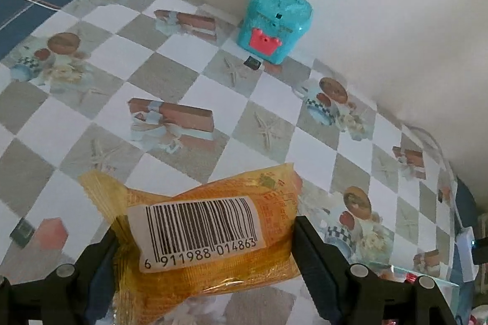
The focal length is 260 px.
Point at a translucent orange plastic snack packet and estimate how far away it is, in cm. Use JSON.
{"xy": [144, 296], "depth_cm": 9.2}
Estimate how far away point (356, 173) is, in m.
0.297
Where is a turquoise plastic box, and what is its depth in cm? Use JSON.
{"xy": [278, 17], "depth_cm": 27.1}
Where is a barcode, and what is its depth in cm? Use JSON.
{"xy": [186, 234], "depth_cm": 9.0}
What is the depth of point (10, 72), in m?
0.239
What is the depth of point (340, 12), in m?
0.294
